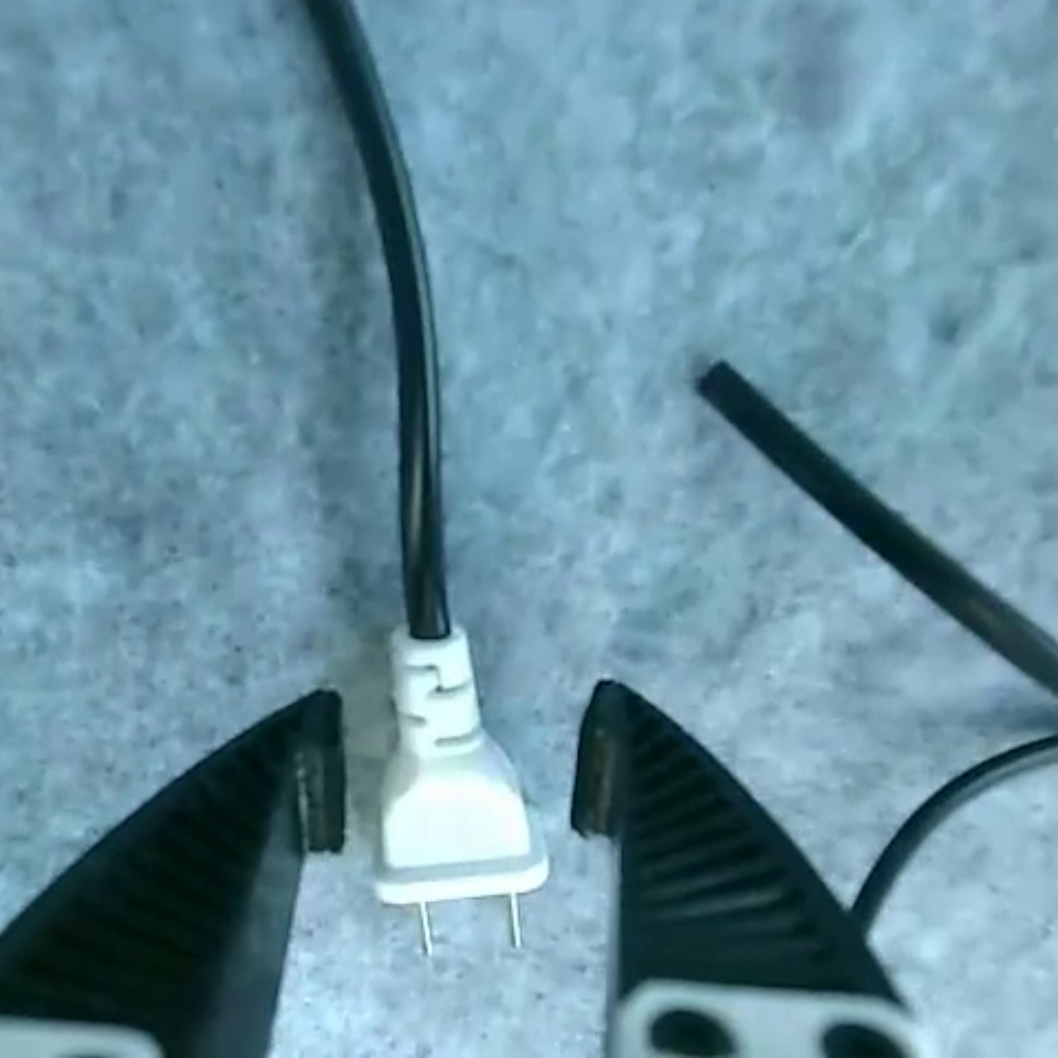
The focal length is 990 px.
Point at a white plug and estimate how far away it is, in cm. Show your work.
Location: (459, 838)
Edge pixels: (461, 631), (461, 898)
Apparent span = 898 - 631 = 267 px
Real span ≈ 3.6 cm
Distance from the camera = focal length * real span / apparent span = 990 * 3.6 / 267 = 13.3 cm
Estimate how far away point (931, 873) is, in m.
0.15
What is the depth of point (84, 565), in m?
0.12
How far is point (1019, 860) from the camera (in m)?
0.15
